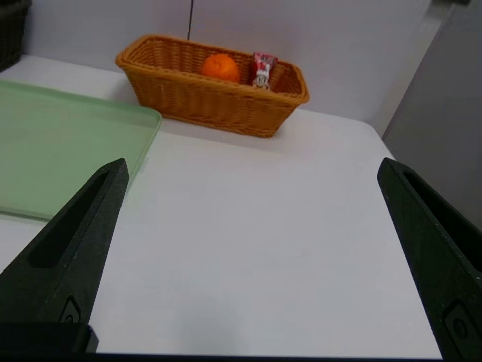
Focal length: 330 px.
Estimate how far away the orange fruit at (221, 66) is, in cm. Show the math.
Real size ≈ 5.9 cm
Edge pixels: (204, 62), (238, 70)
Size in the image = sqrt((238 - 204)^2 + (70 - 62)^2) = 35 px
Distance from the camera = focal length * real size / size in the image = 330 * 5.9 / 35 = 55.6 cm
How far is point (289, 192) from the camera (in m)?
0.42
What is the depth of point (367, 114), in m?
0.68
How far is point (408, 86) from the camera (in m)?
0.64
